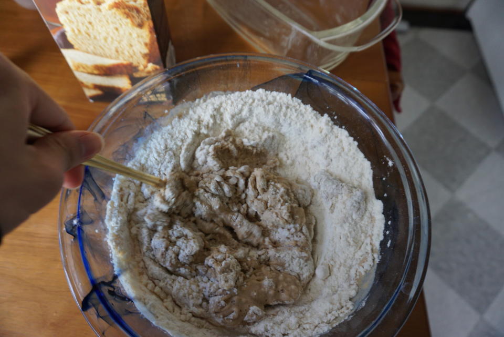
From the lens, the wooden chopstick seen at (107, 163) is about 29 centimeters away.
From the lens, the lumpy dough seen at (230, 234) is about 33 centimeters away.
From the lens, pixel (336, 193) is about 33 centimeters away.
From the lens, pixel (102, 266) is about 30 centimeters away.
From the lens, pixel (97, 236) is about 31 centimeters away.
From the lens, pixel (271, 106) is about 36 centimeters away.
